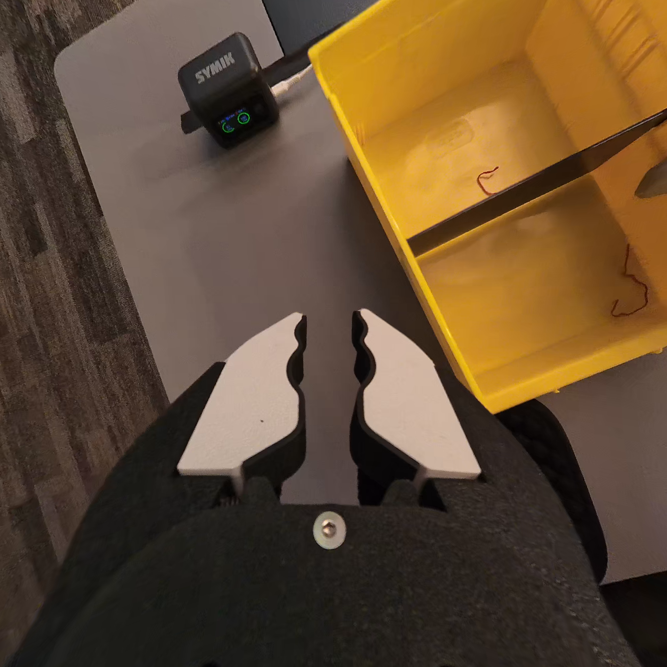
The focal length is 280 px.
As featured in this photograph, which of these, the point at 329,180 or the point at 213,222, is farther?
the point at 213,222

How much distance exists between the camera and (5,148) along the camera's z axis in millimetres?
1295

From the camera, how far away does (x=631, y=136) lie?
7.62 inches

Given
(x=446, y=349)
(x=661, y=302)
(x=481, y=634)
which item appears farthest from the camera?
(x=661, y=302)

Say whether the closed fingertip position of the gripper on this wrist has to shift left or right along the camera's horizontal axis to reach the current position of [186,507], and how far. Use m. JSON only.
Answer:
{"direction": "left", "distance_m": 0.028}

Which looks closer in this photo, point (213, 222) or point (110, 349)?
point (213, 222)

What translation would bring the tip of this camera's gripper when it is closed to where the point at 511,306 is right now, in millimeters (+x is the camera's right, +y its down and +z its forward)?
(170, -17, 121)

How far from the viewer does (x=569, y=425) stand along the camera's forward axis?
0.258m

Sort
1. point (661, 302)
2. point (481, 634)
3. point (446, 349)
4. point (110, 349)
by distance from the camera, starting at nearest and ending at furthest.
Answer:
point (481, 634), point (446, 349), point (661, 302), point (110, 349)

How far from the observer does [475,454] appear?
67mm

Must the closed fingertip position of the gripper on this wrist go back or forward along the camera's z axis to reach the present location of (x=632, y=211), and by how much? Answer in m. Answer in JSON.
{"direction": "forward", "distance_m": 0.093}

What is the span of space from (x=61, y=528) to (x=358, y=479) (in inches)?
66.26

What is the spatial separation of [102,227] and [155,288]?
4.090 ft

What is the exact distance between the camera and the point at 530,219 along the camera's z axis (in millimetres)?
264

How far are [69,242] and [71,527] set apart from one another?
1.240 m

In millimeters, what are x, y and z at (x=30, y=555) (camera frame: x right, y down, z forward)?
(-1345, 986, 1244)

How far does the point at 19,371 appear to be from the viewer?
50.06 inches

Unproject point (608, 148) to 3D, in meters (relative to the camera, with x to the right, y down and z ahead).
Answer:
(0.196, -0.132, 0.200)

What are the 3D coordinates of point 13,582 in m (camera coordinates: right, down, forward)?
(-1.436, 1.117, 1.256)

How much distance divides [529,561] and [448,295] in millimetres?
250

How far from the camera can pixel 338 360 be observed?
0.293m

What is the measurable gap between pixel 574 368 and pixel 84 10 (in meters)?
2.161

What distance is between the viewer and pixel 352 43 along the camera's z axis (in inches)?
7.57

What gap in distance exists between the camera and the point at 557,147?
0.260m

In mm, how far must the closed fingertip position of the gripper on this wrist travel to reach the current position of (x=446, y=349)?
113

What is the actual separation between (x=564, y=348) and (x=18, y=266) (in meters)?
1.967

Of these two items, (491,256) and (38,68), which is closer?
(491,256)
